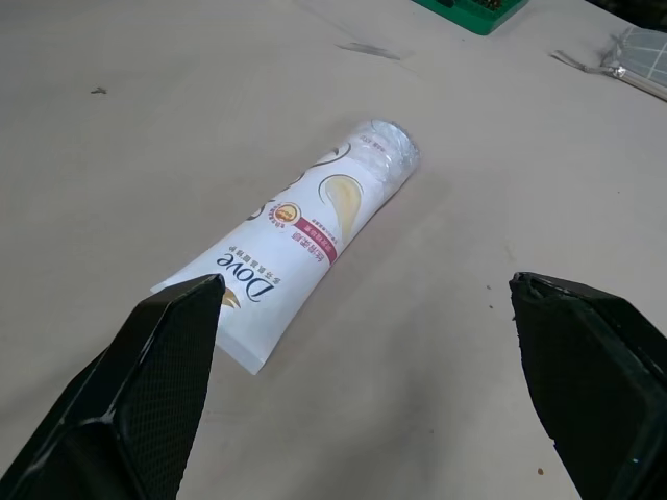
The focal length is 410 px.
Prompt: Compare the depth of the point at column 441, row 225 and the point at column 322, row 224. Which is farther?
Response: The point at column 441, row 225.

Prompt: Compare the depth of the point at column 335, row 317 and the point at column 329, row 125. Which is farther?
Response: The point at column 329, row 125.

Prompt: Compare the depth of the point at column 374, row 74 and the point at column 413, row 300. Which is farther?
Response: The point at column 374, row 74.

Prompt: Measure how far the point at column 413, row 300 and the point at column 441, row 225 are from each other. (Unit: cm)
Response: 5.9 centimeters.

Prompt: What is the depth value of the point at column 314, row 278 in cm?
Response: 19.6 centimeters.

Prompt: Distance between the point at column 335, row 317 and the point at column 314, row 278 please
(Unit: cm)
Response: 2.1 centimeters.

